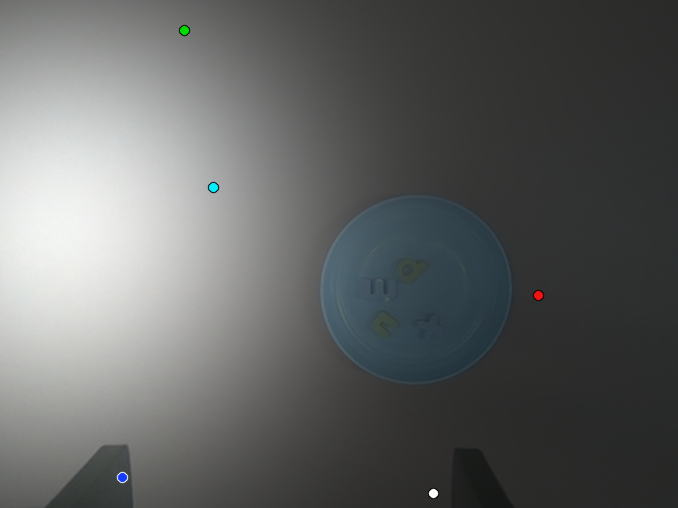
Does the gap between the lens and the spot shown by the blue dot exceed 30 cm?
No.
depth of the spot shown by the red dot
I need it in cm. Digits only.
60.5
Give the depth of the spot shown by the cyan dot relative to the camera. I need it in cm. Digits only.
59.1
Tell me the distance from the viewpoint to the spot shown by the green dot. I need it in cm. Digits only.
57.9
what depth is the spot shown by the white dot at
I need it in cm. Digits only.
61.9
